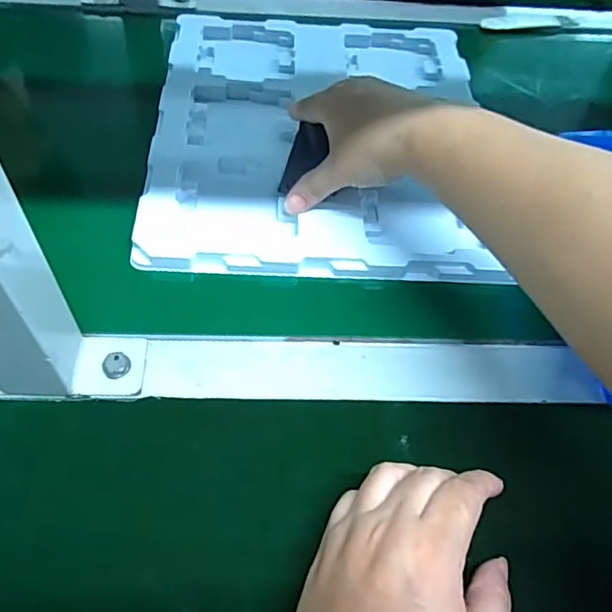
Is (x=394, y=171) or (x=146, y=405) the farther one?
(x=394, y=171)

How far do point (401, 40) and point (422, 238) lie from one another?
0.897 ft

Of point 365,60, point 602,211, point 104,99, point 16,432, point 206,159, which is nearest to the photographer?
point 602,211

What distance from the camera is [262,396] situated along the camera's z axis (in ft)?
1.049

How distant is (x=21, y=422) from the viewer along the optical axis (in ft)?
0.965

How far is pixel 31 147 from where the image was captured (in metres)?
1.116

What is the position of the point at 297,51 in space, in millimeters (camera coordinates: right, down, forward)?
(-10, -240, 530)

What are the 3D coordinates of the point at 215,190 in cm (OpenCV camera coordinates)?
(-7.2, -8.8, 41.9)

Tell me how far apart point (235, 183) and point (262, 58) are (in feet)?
0.595

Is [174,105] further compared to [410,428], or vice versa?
[174,105]

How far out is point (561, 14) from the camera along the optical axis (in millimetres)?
643

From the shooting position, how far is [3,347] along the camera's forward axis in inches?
10.17

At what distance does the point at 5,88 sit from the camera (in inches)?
40.25

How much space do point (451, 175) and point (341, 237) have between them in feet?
0.368

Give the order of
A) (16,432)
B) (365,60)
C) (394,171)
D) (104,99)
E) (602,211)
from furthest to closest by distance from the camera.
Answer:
1. (104,99)
2. (365,60)
3. (394,171)
4. (16,432)
5. (602,211)

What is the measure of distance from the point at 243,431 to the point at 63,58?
104.1 centimetres

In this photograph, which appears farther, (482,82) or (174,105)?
(482,82)

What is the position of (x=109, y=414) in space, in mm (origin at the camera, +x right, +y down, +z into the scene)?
(-116, 64, 302)

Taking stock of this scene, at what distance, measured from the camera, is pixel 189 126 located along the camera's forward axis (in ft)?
1.489

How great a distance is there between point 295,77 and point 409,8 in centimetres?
18.7

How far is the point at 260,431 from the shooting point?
30.6cm

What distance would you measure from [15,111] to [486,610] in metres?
1.178

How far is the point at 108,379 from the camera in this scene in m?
0.309
